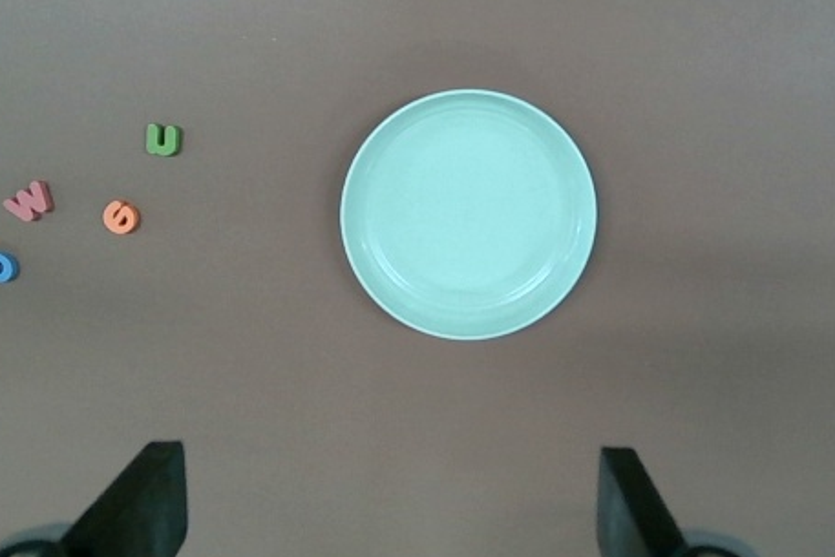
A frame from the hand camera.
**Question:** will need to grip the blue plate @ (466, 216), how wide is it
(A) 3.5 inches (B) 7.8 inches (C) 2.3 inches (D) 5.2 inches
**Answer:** B

